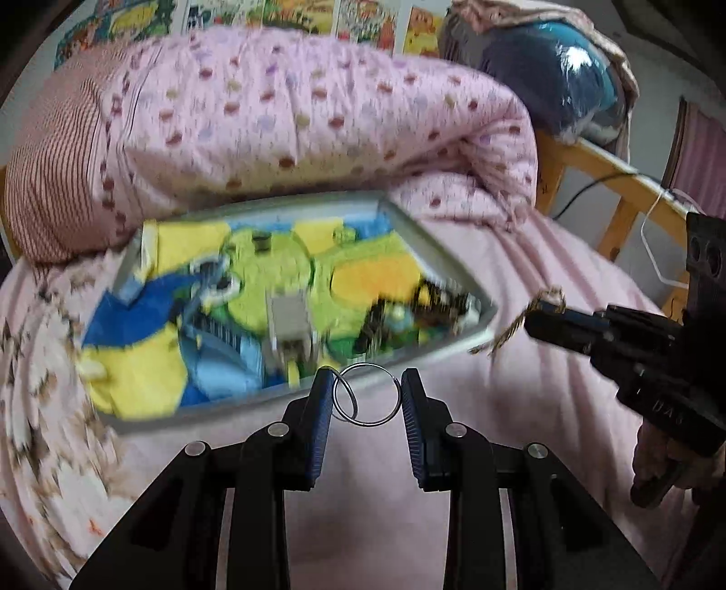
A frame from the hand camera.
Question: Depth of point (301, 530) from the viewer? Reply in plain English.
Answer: About 12.1 cm from the camera.

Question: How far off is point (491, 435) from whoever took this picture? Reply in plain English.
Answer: It's roughly 18.1 cm from the lens.

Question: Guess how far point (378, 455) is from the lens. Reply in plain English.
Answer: Estimated at 16.6 cm.

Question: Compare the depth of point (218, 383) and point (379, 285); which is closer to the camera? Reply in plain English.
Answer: Point (218, 383), by the look of it.

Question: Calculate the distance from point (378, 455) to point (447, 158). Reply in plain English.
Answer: 45.5 cm

